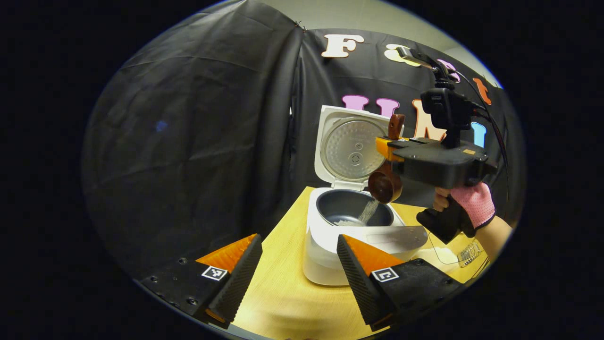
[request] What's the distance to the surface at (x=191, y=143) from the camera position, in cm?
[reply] 33.8 centimeters
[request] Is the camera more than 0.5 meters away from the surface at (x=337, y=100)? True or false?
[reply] true
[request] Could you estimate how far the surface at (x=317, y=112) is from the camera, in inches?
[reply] 28.8 inches
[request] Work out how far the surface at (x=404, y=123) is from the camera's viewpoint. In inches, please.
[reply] 22.9 inches
